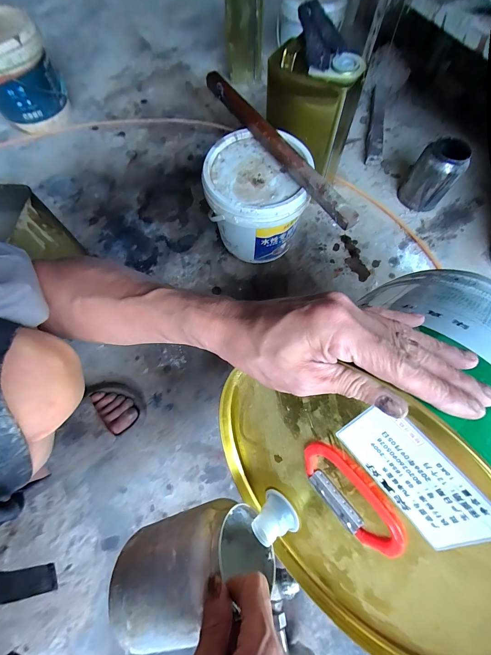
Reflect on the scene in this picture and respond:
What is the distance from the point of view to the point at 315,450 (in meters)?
0.23

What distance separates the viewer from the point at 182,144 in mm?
744

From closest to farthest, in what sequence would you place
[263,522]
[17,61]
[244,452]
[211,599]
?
[211,599]
[263,522]
[244,452]
[17,61]

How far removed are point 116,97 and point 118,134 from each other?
14.1cm

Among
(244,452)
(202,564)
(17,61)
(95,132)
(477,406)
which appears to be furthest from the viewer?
(95,132)

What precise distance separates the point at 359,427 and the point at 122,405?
45.4 cm

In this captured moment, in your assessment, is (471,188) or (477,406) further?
(471,188)

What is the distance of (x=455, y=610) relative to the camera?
190mm

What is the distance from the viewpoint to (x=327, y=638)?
0.44 metres

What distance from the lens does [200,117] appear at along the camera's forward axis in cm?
78.6

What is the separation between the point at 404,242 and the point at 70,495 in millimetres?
845

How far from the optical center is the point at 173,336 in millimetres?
224

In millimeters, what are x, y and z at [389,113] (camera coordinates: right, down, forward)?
(414, -615, 755)

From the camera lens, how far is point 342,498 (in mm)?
234

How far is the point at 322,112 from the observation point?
494 millimetres

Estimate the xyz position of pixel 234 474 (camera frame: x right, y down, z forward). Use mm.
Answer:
(-12, 178, 349)

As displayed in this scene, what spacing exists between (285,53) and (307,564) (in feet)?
2.40

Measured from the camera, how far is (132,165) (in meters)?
0.75

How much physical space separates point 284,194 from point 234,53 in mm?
635

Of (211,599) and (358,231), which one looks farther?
(358,231)

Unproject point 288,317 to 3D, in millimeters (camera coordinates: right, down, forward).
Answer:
(26, -6, 167)

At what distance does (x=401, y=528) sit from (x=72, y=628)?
1.796 ft
